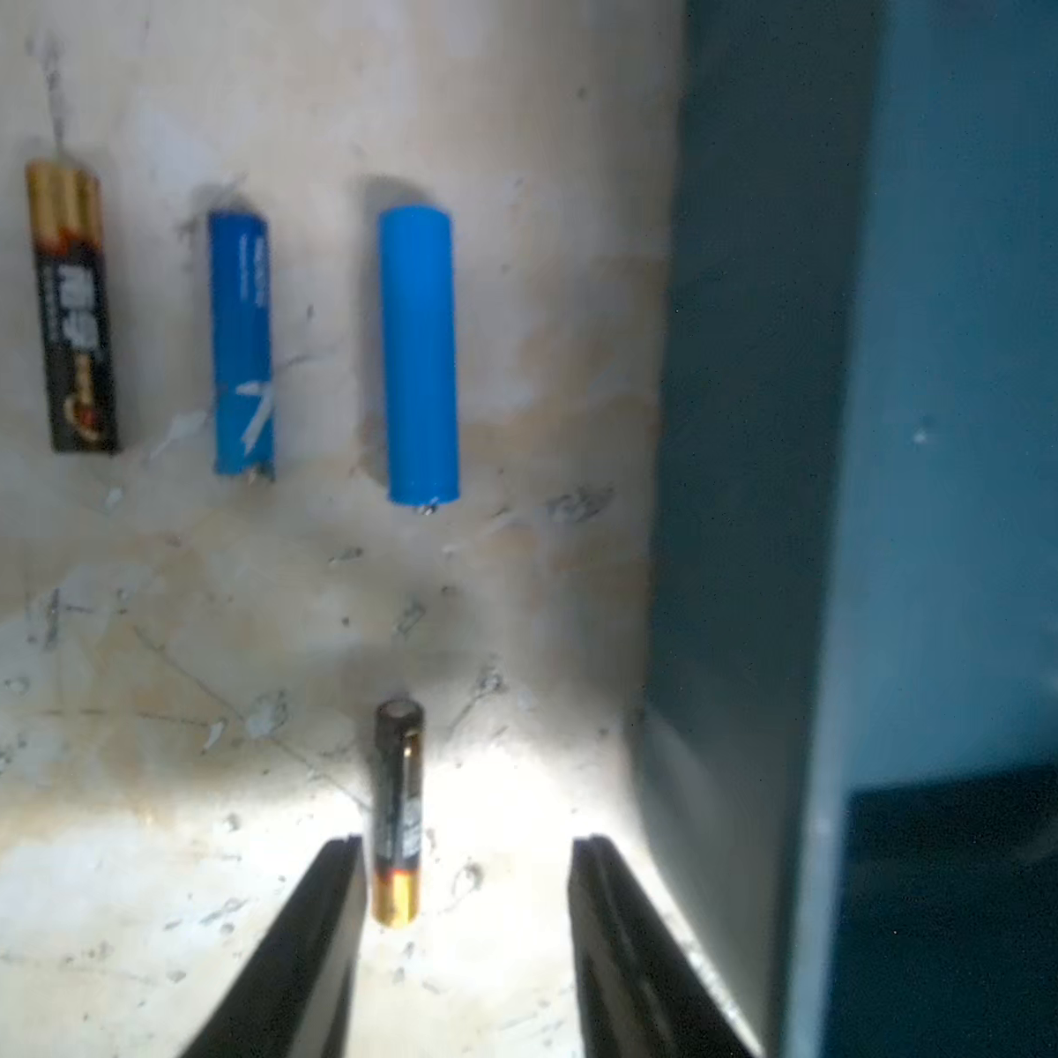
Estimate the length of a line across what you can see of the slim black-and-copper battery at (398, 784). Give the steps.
Physical size ≈ 4.5 cm
Edges: (396, 927), (400, 698)
Apparent size = sqrt((400 - 396)^2 + (927 - 698)^2) = 229 px
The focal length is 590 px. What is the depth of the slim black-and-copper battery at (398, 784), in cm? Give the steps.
Depth = focal length * physical size / apparent size = 590 * 4.5 / 229 = 11.6 cm
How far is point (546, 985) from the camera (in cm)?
14.3
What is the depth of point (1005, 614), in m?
0.151
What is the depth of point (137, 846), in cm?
11.9
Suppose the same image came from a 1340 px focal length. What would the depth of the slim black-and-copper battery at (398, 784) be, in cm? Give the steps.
Depth = focal length * physical size / apparent size = 1340 * 4.5 / 229 = 26.3 cm
